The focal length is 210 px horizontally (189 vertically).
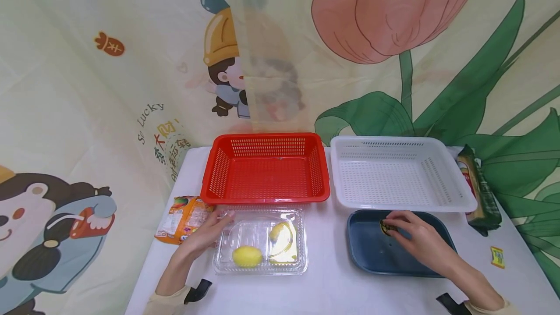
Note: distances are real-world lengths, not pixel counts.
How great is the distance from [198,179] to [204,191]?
0.461 feet

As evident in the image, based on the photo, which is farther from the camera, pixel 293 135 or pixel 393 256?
pixel 293 135

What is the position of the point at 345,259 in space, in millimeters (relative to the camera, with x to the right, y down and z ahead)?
(168, 291, 530)

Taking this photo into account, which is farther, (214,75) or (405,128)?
(405,128)

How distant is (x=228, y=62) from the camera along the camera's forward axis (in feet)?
1.714

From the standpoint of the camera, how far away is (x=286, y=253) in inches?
20.47

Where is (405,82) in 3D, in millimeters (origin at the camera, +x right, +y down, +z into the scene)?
(323, -215, 529)

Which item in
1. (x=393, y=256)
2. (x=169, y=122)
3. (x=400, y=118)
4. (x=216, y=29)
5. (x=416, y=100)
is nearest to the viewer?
(x=216, y=29)

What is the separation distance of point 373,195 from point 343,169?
0.427ft

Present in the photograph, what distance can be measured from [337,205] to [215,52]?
56.8 cm

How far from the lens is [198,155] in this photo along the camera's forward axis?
30.17 inches

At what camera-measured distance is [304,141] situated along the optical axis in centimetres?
70.3

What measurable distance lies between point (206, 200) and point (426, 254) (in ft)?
1.652

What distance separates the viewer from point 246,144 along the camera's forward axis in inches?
28.03

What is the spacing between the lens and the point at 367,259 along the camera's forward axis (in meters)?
0.523

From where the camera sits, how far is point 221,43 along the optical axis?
1.581 ft

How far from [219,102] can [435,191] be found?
27.94 inches

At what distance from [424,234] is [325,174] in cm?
26.4

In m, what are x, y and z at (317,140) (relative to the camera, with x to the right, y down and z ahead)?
(0.121, -0.062, 0.669)

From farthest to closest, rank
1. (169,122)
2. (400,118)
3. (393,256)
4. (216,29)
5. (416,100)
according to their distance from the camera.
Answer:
(169,122) → (400,118) → (416,100) → (393,256) → (216,29)

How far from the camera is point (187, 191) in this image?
0.661 metres

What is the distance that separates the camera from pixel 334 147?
643mm
